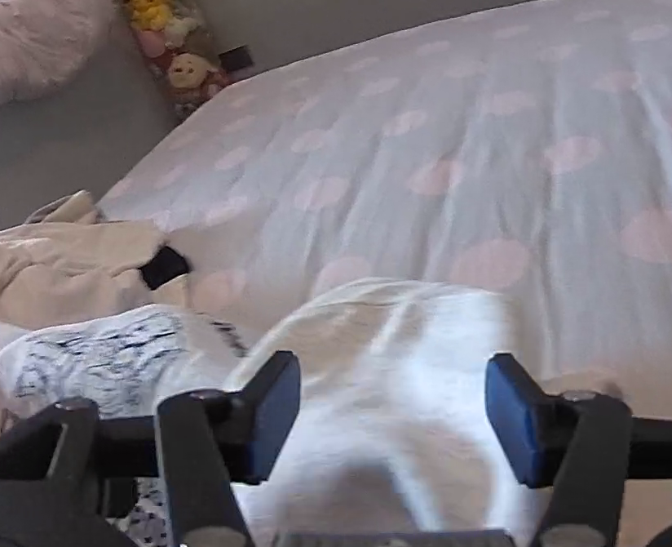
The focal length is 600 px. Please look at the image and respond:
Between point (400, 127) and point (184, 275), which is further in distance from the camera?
point (400, 127)

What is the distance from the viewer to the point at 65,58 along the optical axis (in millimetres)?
1749

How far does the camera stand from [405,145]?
0.777 m

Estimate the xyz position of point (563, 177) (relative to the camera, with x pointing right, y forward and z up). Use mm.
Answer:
(228, 575, 94)

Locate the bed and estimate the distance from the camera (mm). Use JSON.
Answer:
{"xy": [651, 128], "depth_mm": 580}

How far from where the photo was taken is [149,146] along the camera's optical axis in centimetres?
227.8

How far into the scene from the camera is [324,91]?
1106 mm

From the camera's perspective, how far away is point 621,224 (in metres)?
0.483

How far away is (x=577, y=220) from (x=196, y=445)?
1.626 feet

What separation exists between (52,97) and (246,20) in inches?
32.67

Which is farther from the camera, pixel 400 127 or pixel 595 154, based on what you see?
pixel 400 127

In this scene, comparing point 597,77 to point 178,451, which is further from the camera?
point 597,77

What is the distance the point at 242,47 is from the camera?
7.598ft

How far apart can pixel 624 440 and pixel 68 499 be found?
0.074 metres

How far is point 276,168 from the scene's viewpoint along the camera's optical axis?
2.911ft

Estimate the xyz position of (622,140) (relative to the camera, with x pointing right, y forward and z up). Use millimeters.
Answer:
(305, 586, 139)

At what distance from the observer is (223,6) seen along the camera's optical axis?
221.5cm

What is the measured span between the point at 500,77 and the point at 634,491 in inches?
27.96

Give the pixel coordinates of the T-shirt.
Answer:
[398,349]
